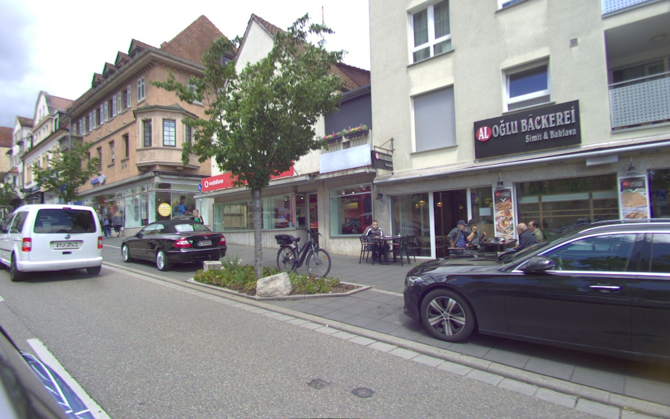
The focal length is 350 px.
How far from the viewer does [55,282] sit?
801cm

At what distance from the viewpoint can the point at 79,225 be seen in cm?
863

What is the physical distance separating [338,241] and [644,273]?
959cm

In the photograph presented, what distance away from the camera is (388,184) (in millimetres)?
11403

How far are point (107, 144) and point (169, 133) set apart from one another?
17.2ft

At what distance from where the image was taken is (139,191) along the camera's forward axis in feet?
73.9

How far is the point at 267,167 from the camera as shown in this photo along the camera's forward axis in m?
8.02

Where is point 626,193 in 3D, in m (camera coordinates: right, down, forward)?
(6.49, -0.30, 7.60)

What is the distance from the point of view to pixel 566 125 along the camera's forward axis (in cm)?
827

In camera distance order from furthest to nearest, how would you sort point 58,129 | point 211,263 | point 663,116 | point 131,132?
point 58,129
point 131,132
point 211,263
point 663,116

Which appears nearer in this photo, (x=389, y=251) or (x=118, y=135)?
(x=389, y=251)

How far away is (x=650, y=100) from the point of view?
7.37m

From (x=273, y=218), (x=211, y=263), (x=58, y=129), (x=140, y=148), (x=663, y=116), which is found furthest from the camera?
(x=58, y=129)

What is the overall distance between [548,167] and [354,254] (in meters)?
6.52

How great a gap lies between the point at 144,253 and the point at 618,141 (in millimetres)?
13562

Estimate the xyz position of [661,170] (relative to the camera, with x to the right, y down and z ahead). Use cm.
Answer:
(702, -79, 738)

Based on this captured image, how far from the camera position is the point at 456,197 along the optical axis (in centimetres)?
1616

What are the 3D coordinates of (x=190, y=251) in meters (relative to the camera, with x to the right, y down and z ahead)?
(-3.81, 1.14, 9.53)

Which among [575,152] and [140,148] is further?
[140,148]

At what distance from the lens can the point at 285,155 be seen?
7.78m

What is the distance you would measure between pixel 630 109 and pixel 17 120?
204ft

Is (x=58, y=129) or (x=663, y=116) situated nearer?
(x=663, y=116)

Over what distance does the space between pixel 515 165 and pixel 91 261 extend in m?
10.5
